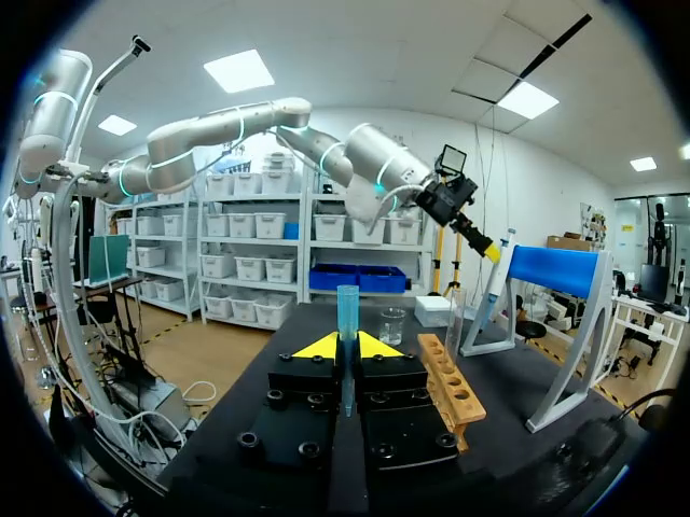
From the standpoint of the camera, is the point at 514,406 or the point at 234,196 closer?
the point at 514,406

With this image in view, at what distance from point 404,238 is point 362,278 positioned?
50.7 cm

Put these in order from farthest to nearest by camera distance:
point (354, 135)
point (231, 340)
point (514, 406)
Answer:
point (231, 340)
point (354, 135)
point (514, 406)

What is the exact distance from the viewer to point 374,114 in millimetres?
2390

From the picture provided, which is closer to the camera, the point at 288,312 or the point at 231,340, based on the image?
the point at 231,340

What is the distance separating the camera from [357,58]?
1.490 meters

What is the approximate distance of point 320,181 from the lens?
236.5cm

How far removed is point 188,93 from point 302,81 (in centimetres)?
140.5

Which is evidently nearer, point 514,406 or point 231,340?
point 514,406

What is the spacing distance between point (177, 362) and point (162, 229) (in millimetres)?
1897

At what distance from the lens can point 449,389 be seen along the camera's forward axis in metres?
0.227

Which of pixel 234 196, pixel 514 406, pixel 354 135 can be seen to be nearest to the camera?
pixel 514 406

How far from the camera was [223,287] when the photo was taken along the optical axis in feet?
7.888

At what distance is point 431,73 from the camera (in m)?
1.570

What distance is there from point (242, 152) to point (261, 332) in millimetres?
2164

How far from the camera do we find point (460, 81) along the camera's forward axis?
1.583 meters

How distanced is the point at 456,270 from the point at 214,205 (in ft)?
9.191

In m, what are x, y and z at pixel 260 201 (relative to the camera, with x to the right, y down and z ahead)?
(-0.976, -0.546, 2.324)

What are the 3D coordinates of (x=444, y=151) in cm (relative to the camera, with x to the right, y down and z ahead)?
(77.9, -82.2, 161.9)

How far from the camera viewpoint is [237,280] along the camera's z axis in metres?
2.050

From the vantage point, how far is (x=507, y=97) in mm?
1557

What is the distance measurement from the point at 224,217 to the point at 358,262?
151.3 cm

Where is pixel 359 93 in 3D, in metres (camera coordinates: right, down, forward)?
(0.112, -1.761, 2.084)
